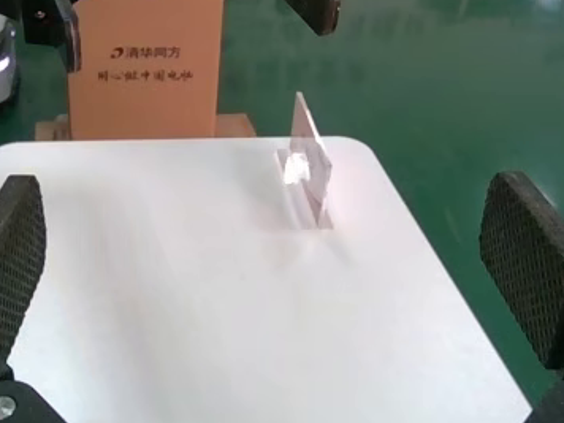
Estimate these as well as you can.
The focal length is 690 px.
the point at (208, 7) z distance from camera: 179 cm
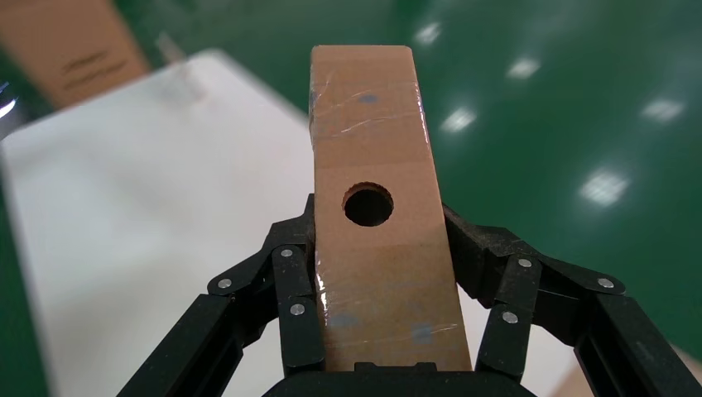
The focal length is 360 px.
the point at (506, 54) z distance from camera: 87 cm
